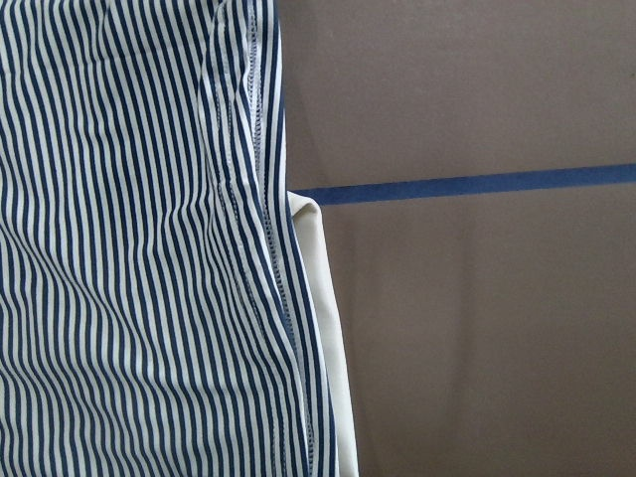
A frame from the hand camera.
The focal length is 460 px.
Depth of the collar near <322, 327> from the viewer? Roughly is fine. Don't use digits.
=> Two hundred fifty-one millimetres
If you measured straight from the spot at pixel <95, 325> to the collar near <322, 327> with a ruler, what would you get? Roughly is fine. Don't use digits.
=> One hundred twenty-six millimetres
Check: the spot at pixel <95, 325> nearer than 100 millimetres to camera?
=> No
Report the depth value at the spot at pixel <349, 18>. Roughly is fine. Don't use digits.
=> Two hundred fifty-eight millimetres
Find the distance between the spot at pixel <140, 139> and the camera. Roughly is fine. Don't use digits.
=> Two hundred fifty-nine millimetres
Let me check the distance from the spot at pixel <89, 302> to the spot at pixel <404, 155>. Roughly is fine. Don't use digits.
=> One hundred ninety-three millimetres
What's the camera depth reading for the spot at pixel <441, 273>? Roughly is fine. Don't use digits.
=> Two hundred fifty-four millimetres
